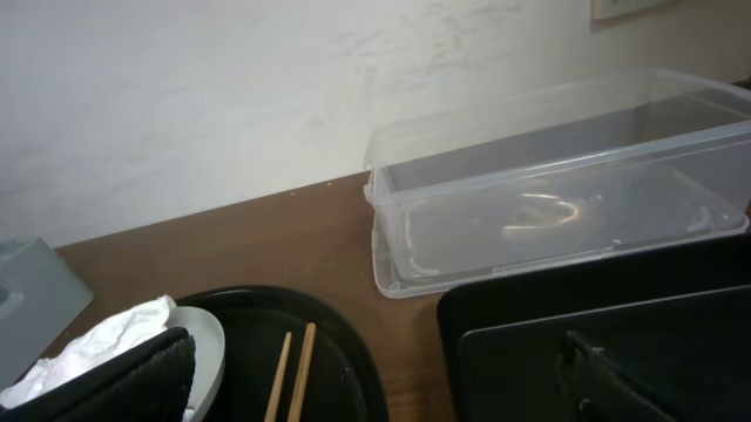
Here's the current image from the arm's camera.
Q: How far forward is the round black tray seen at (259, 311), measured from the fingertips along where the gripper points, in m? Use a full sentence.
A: The gripper's remaining advance to be level with the round black tray seen at (259, 311) is 0.230 m.
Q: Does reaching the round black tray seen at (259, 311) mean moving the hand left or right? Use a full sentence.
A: To line up with the round black tray seen at (259, 311), the gripper must shift left.
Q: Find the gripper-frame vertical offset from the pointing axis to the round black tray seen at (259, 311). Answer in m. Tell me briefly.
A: Go 0.179 m down.
